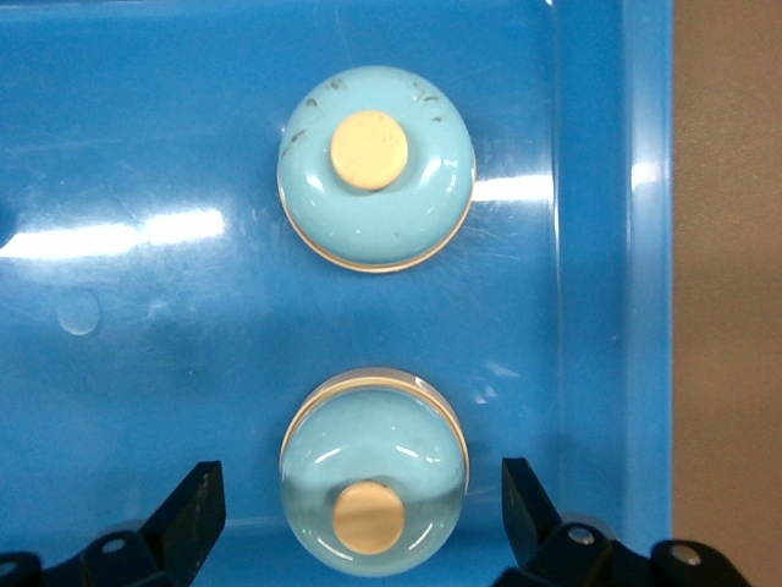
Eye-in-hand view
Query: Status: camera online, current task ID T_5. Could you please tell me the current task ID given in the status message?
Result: The current task ID is T_5.
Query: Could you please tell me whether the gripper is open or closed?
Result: The gripper is open.
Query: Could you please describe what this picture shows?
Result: Two light-blue, dome-shaped objects with yellowish round knobs sit on a shiny blue surface, with black gripper fingers at the bottom and a brown surface on the right.
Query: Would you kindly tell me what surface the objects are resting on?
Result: They are resting on a shiny blue tray-like surface.
